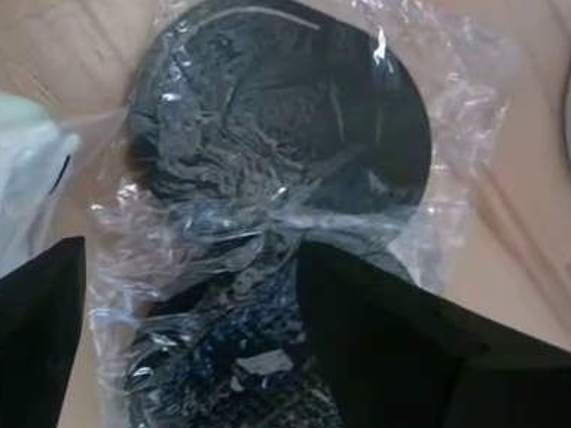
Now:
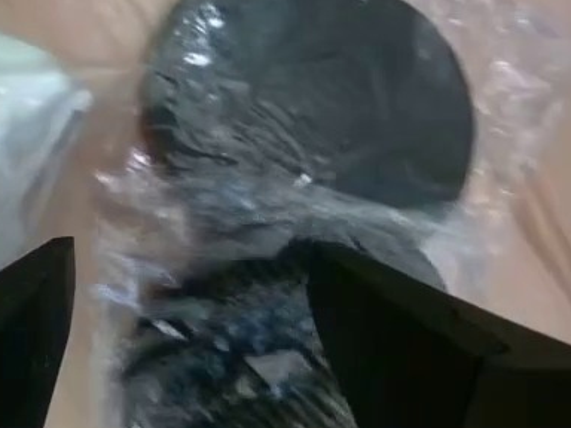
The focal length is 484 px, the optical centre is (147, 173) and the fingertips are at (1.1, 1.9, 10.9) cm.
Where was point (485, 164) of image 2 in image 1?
[444, 166]
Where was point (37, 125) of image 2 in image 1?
[35, 171]
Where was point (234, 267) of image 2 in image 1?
[219, 280]
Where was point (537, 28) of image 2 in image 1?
[482, 40]
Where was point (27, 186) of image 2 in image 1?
[29, 224]
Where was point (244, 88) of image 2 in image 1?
[216, 118]
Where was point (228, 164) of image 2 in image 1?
[208, 187]
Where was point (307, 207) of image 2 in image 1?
[279, 220]
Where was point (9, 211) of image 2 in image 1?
[16, 245]
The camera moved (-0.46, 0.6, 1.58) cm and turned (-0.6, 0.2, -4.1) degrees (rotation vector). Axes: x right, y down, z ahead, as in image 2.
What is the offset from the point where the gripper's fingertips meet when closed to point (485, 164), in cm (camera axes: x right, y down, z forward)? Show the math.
Same point in image 1: (444, 166)
Lens distortion: small
With the camera's turn undone = (444, 166) rotated by (0.6, -0.2, 4.1) degrees = (442, 182)
Disparity in x = 442 - 485 = -43 px
Pixels from centre = 442 - 147 = 295 px
Depth = (focal length × move right - pixels from centre × move ahead) / disparity = (484 × (-0.46) - 295 × 1.58) / (-43) = (-222.64 - 466.1) / (-43) = -688.74 / (-43) = 16.0 cm
Right of the camera = (x - centre x) × depth / focal length = (485 - 147) × 16.0 / 484 = 11.2 cm
Down from the camera = (y - centre y) × depth / focal length = (164 - 173) × 16.0 / 484 = -0.3 cm
From the fingertips = (right, down, depth) - fingertips = (11.2, -0.3, 16.0) - (1.1, 1.9, 10.9) = (10.1, -2.2, 5.1) cm
Between the fingers? no
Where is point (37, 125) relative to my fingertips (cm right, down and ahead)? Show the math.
Same point in image 1: (35, 171)
Lens distortion: small
With the camera's turn undone = (35, 171) rotated by (0.6, -0.2, 4.1) degrees = (34, 158)
Disparity in y = 158 - 125 = 33 px
Pixels from centre = 158 - 173 = -15 px
Depth = (focal length × move down - pixels from centre × move ahead) / disparity = (484 × 0.6 - (-15) × 1.58) / 33 = (290.4 - (-23.7)) / 33 = 314.1 / 33 = 9.5 cm
Right of the camera = (x - centre x) × depth / focal length = (37 - 147) × 9.5 / 484 = -2.2 cm
Down from the camera = (y - centre y) × depth / focal length = (125 - 173) × 9.5 / 484 = -0.9 cm
From the fingertips = (right, down, depth) - fingertips = (-2.2, -0.9, 9.5) - (1.1, 1.9, 10.9) = (-3.3, -2.8, -1.4) cm
Between the fingers? no
